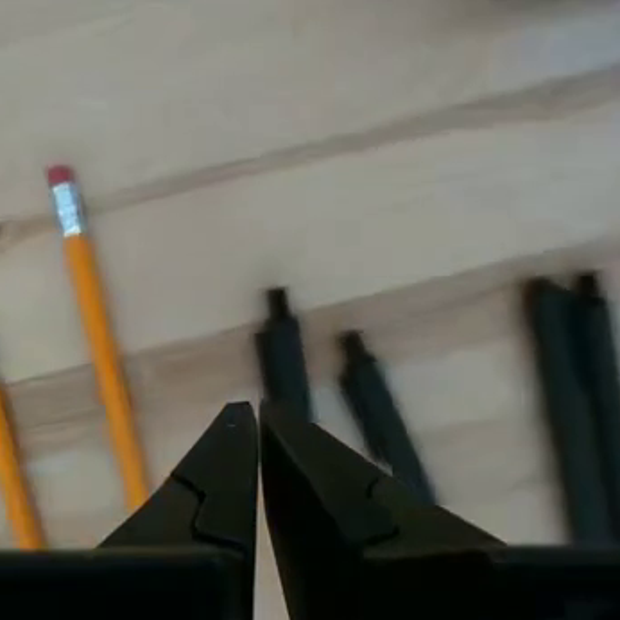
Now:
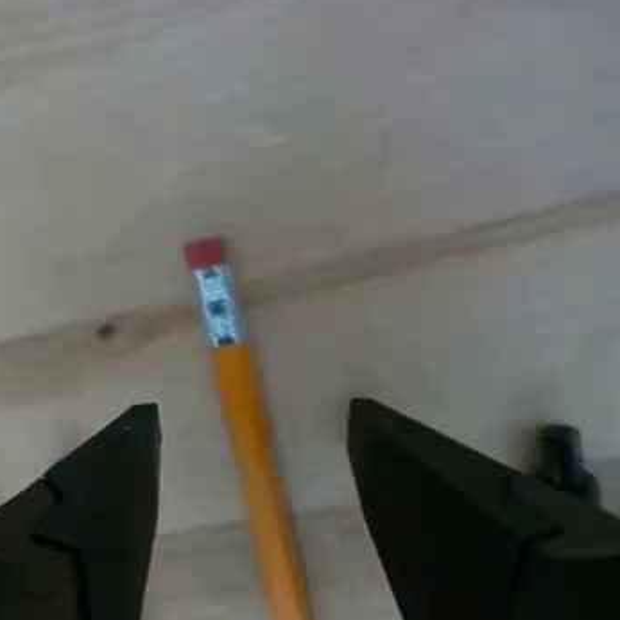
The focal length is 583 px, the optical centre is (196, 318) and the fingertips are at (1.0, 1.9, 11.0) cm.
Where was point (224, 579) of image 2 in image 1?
[78, 408]
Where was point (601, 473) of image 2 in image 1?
[309, 318]
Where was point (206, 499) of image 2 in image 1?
[64, 349]
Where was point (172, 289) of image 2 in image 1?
[37, 203]
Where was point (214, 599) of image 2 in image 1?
[71, 424]
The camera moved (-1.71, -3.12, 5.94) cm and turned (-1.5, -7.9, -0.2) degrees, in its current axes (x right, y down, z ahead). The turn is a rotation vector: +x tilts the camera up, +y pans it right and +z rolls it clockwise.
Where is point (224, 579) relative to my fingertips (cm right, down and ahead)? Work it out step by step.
In image 1: (78, 408)
Lens distortion: small
Corrected for the turn = (78, 408) rotated by (1.5, 7.9, 0.2) degrees = (160, 391)
Parallax in y = 391 - 579 = -188 px
Pixels from centre = 391 - 318 = 73 px
Depth = (focal length · move down - pixels from centre · move ahead) / parallax = (583 · (-3.12) - 73 · 5.94) / (-188) = (-1818.96 - 433.62) / (-188) = -2252.58 / (-188) = 12.0 cm
Right of the camera = (x - centre x) · depth / focal length = (224 - 196) · 12.0 / 583 = 0.6 cm
Down from the camera = (y - centre y) · depth / focal length = (579 - 318) · 12.0 / 583 = 5.4 cm
Offset = (right, down, depth) - fingertips = (0.6, 5.4, 12.0) - (1.0, 1.9, 11.0) = (-0.4, 3.5, 1.0) cm
If I closed now, would that point be between the fingertips? no
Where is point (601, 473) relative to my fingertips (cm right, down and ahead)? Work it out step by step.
In image 1: (309, 318)
Lens distortion: small
Corrected for the turn = (309, 318) rotated by (1.5, 7.9, 0.2) degrees = (395, 303)
Parallax in x = 395 - 601 = -206 px
Pixels from centre = 395 - 196 = 199 px
Depth = (focal length · move right - pixels from centre · move ahead) / parallax = (583 · (-1.71) - 199 · 5.94) / (-206) = (-996.93 - 1182.06) / (-206) = -2178.99 / (-206) = 10.6 cm
Right of the camera ≈ 7.5 cm
Down from the camera ≈ 2.9 cm
Offset = (right, down, depth) - fingertips = (7.5, 2.9, 10.6) - (1.0, 1.9, 11.0) = (6.5, 1.0, -0.4) cm
If I closed now, would that point be between the fingertips? no
